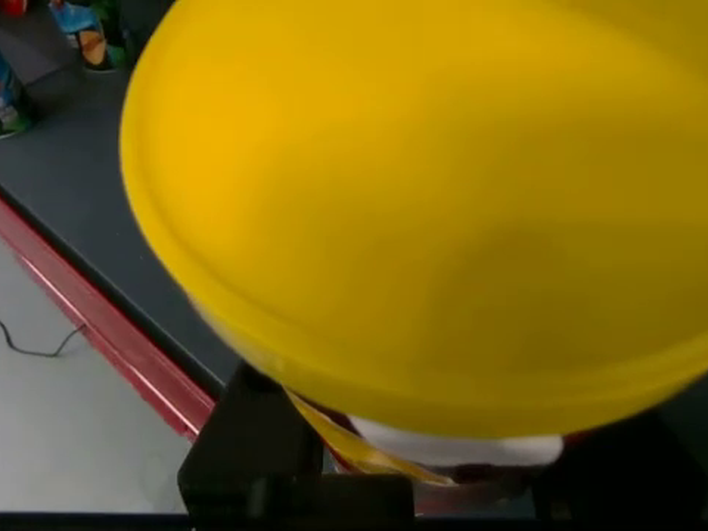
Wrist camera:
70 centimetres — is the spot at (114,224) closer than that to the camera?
yes
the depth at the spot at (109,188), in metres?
0.417
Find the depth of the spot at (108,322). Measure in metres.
0.345
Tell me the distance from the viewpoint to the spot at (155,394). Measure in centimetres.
33.1
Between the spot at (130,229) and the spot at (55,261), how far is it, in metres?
0.058
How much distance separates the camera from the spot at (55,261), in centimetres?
37.5
